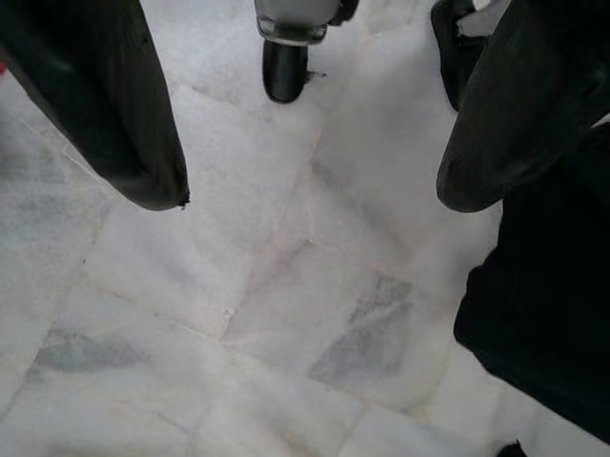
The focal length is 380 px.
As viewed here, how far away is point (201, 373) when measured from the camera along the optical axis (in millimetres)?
699

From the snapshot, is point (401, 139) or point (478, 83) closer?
point (478, 83)

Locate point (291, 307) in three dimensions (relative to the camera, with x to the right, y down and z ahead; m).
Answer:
(-0.027, 0.132, 0.693)

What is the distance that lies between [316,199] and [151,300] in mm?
340

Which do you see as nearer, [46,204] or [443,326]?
[46,204]

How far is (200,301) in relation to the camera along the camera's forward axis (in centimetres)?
67.6

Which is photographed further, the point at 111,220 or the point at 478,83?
the point at 111,220

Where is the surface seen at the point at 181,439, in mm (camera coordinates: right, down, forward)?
(-236, 388, 719)

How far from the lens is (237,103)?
2.014ft

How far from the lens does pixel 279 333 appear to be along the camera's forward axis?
69.9 centimetres

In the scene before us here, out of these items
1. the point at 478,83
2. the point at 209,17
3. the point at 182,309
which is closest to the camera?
the point at 478,83

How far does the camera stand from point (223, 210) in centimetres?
64.7

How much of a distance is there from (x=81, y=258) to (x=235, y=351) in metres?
0.312

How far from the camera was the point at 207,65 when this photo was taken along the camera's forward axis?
598mm

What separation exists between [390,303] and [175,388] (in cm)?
42.6

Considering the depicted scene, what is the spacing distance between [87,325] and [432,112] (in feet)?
2.301

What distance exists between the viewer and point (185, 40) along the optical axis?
58.6 cm

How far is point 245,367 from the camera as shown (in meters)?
0.705

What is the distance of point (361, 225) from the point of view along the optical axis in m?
0.677

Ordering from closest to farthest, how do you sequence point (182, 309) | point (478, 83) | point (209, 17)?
point (478, 83) < point (209, 17) < point (182, 309)

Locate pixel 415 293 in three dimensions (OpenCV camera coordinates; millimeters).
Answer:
(202, 109, 709)

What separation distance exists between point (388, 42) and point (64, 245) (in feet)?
2.079

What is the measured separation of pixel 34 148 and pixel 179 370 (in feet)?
1.464
